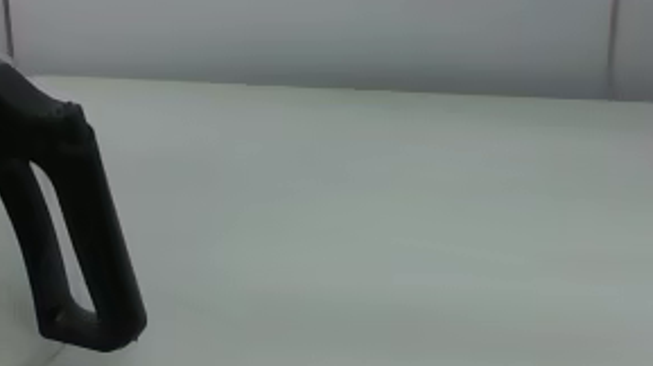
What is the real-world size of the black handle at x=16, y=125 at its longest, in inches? 4.3
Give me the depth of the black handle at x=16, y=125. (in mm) 468
